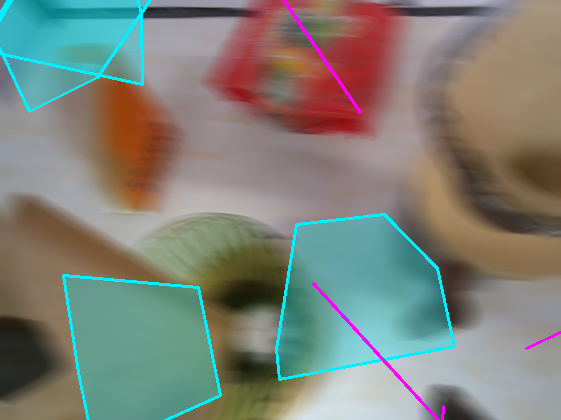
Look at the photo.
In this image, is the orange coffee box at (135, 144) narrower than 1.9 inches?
no
